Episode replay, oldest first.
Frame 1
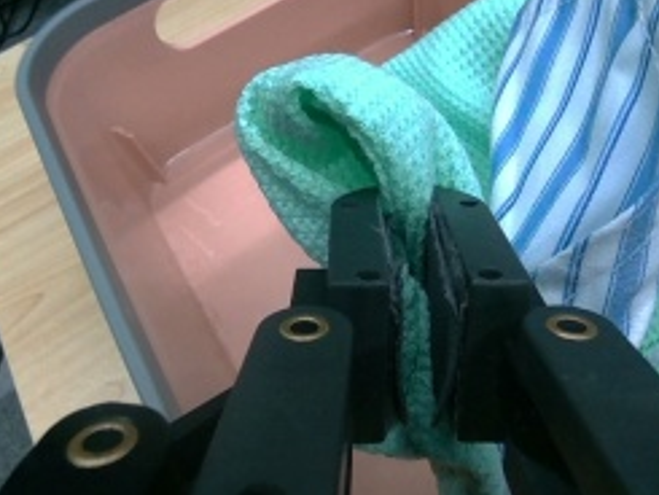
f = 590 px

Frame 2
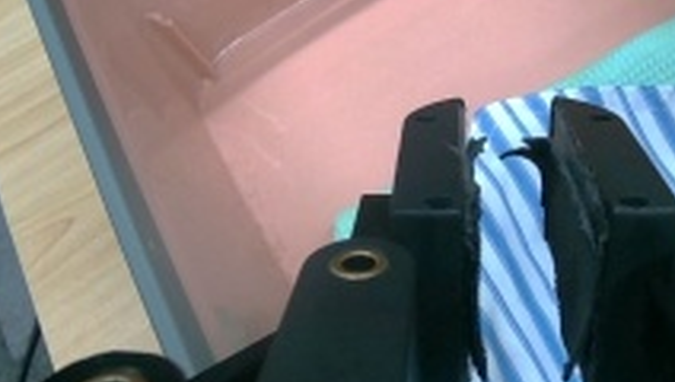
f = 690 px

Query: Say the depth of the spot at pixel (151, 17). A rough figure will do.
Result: 26 cm
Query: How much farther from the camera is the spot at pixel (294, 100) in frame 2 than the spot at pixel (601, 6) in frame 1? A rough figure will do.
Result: 15 cm
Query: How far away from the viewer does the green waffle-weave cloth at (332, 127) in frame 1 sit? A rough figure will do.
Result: 11 cm
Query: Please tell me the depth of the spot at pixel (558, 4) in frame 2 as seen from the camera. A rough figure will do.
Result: 25 cm
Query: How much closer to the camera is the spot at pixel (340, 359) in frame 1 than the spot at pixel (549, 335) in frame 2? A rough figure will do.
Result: 11 cm
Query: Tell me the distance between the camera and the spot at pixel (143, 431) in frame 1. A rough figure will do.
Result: 6 cm
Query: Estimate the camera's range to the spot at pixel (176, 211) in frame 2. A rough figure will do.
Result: 18 cm
